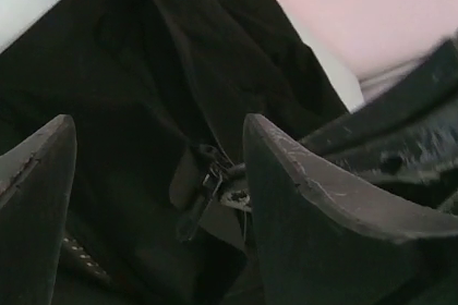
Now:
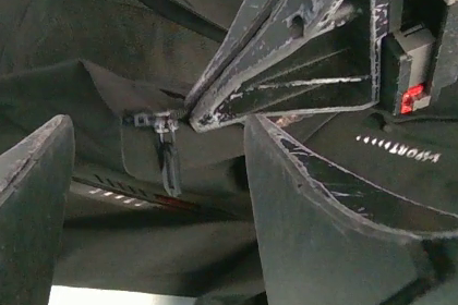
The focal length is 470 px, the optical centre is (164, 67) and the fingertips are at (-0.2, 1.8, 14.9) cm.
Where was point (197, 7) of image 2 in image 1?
[205, 117]
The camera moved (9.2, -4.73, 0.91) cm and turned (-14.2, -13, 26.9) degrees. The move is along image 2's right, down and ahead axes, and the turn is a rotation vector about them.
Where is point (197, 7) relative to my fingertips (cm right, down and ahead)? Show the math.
Same point in image 1: (205, 117)
Lens distortion: small
Without the rotation = (205, 117) rotated by (14.2, 13, -26.9) degrees = (306, -48)
Disparity in x = 306 - 197 = 109 px
Pixels from centre = 306 - 164 = 142 px
Depth = (focal length × move right - pixels from centre × move ahead) / disparity = (470 × 9.2 - 142 × 0.91) / 109 = (4324 - 129.22) / 109 = 4194.78 / 109 = 38.5 cm
Right of the camera = (x - centre x) × depth / focal length = (197 - 164) × 38.5 / 470 = 2.7 cm
Down from the camera = (y - centre y) × depth / focal length = (7 - 67) × 38.5 / 470 = -4.9 cm
Offset = (right, down, depth) - fingertips = (2.7, -4.9, 38.5) - (-0.2, 1.8, 14.9) = (2.9, -6.7, 23.6) cm
If I closed now, would that point be between the fingertips? no
